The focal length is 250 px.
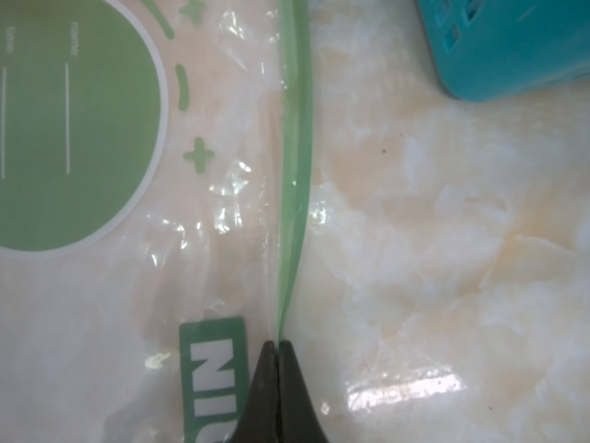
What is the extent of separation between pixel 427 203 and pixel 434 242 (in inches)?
0.60

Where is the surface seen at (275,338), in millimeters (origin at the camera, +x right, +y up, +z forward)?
(-8, -42, 97)

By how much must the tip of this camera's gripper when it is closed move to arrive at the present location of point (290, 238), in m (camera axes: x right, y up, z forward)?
(0.004, 0.042, 0.004)

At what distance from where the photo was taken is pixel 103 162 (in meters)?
0.096

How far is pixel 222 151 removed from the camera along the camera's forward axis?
101 millimetres

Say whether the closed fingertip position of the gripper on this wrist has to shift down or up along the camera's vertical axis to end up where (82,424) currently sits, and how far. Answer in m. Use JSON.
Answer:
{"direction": "down", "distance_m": 0.022}

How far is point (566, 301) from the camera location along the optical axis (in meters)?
0.111

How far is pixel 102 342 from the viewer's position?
3.58 inches

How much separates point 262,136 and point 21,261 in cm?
10.5

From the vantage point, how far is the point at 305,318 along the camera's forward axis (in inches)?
3.89

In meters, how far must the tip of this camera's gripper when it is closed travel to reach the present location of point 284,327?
0.010

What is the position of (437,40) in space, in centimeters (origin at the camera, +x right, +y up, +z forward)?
(5.7, 6.8, 10.1)

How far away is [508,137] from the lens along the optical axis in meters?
0.114

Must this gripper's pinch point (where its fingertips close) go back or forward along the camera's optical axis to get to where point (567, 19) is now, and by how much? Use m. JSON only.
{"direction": "back", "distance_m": 0.035}

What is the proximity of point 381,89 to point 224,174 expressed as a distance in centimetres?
7.6

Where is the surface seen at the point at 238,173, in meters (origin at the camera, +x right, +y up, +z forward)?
(-0.024, 0.019, 0.100)

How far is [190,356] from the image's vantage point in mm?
94

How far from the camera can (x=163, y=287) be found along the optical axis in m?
0.095

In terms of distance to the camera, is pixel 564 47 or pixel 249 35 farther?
pixel 249 35

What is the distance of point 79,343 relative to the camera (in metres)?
0.090

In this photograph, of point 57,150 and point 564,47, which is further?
point 57,150

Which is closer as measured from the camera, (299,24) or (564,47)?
(564,47)

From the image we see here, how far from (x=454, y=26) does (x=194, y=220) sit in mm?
118

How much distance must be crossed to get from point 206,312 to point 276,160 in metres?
0.063

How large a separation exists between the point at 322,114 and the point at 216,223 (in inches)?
2.43
